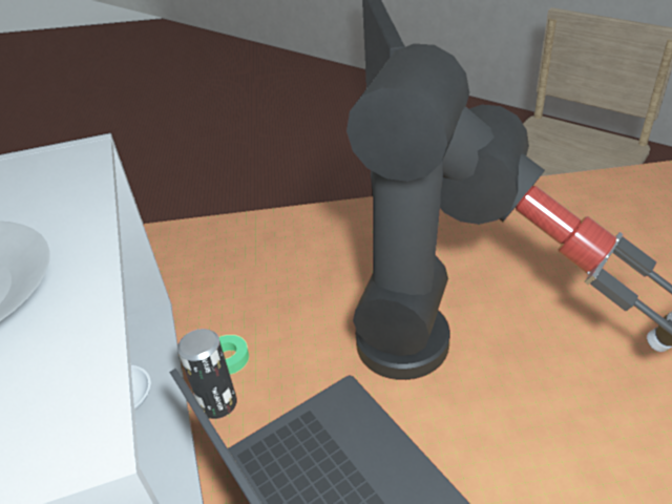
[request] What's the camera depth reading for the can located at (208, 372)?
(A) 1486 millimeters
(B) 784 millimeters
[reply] B
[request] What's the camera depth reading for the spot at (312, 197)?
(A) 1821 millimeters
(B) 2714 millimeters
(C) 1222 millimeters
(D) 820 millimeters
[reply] B
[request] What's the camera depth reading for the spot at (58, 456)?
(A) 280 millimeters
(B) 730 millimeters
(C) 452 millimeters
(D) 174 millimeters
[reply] C
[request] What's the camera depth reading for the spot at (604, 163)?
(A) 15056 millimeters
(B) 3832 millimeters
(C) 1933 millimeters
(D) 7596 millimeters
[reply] C
